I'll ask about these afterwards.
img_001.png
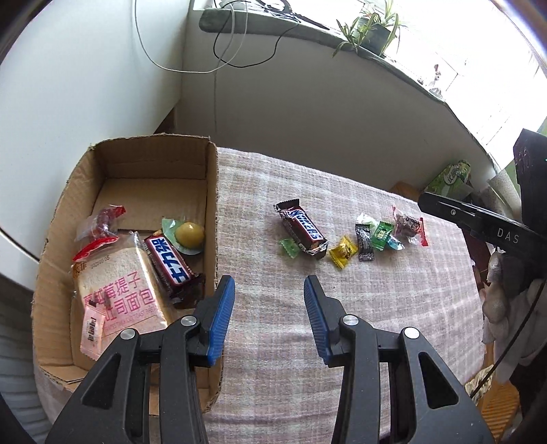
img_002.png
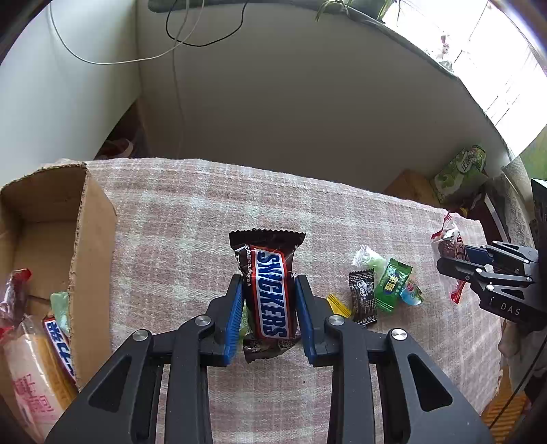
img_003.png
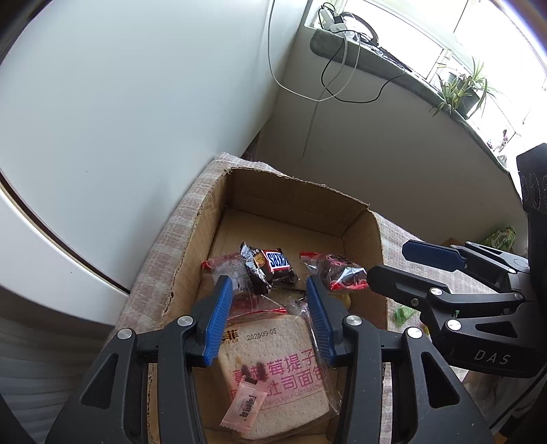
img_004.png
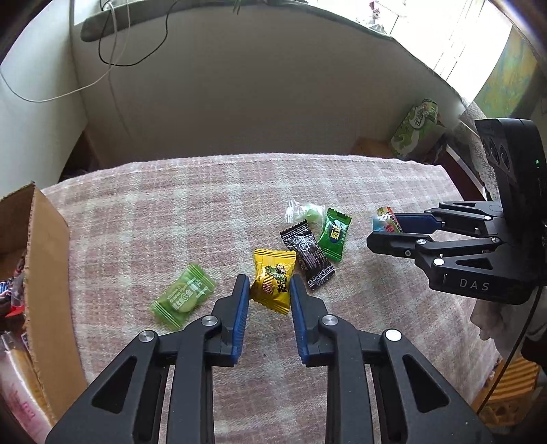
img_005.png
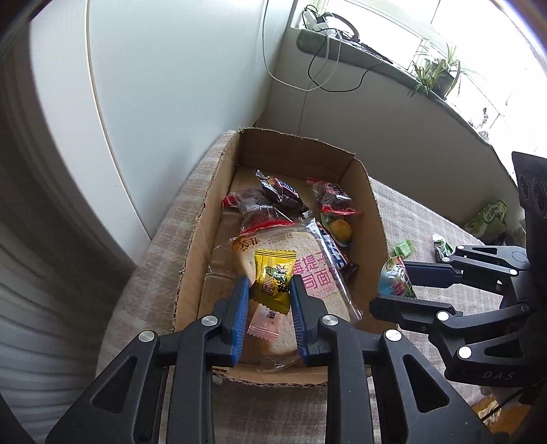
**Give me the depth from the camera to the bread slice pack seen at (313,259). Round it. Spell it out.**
seventeen centimetres

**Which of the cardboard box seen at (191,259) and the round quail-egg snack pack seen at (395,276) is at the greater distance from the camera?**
the cardboard box

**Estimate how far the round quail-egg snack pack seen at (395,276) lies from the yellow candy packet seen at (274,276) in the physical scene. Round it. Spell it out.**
eight centimetres

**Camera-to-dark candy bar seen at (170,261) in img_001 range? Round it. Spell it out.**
eighteen centimetres

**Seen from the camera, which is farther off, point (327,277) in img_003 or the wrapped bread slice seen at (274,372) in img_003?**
point (327,277) in img_003

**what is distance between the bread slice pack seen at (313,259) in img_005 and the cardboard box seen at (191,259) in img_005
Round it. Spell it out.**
ten centimetres

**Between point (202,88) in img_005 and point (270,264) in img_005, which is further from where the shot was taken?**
point (202,88) in img_005

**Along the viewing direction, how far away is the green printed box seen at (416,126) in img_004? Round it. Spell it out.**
sixty-one centimetres

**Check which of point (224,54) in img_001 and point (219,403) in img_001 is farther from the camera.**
point (224,54) in img_001

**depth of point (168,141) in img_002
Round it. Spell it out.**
fifty-eight centimetres

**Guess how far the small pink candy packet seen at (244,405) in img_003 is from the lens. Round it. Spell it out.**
eleven centimetres

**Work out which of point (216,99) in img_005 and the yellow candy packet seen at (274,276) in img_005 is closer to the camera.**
the yellow candy packet seen at (274,276) in img_005

